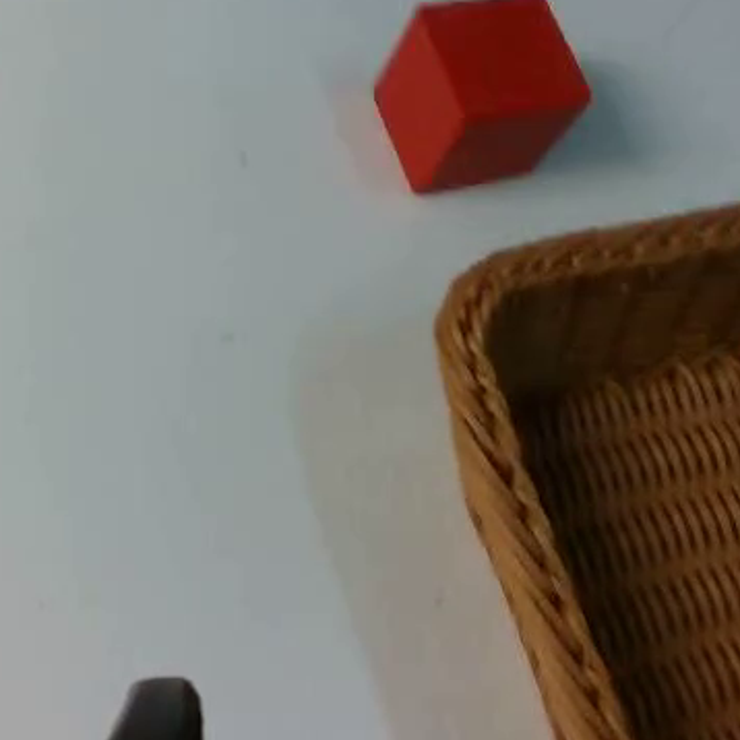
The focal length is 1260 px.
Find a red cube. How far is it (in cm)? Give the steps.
Position in the image: (482, 87)
Edge pixels: (383, 119), (573, 55)
Span in pixels = √((573 - 383)² + (119 - 55)²) = 200 px
Physical span ≈ 7.1 cm
Depth = focal length × physical span / span in pixels = 1260 × 7.1 / 200 = 44.7 cm
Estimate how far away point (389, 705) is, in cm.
39.3
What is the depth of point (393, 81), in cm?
47.6
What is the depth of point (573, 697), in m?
0.335
